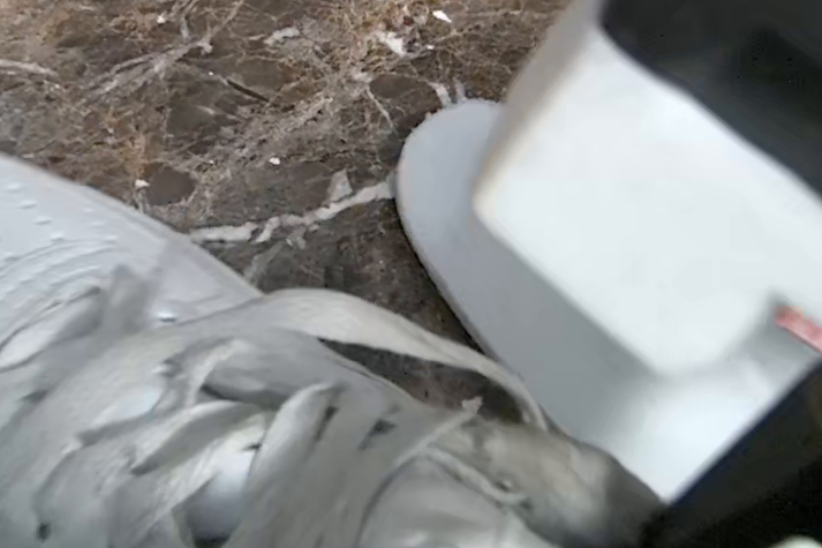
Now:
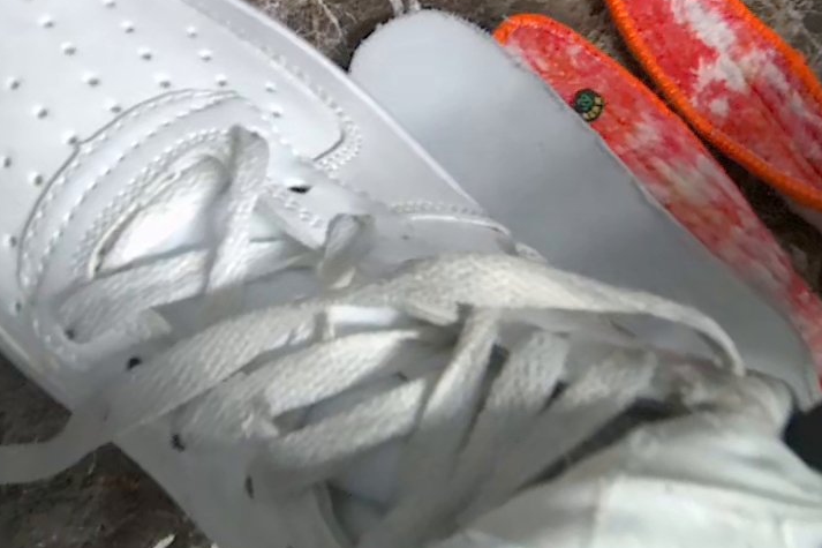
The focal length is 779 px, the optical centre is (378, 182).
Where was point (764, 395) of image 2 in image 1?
moved
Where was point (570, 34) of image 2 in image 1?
hidden
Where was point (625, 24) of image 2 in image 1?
hidden
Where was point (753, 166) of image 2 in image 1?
hidden
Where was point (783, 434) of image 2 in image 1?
moved
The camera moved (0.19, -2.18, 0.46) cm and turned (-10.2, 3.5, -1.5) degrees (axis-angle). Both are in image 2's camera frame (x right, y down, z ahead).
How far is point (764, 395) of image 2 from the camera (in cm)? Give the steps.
In image 1: it moved, so can't triangulate
Estimated depth ≈ 11.3 cm
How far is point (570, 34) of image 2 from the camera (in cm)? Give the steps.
In image 1: hidden, so can't triangulate
Estimated depth ≈ 30.3 cm
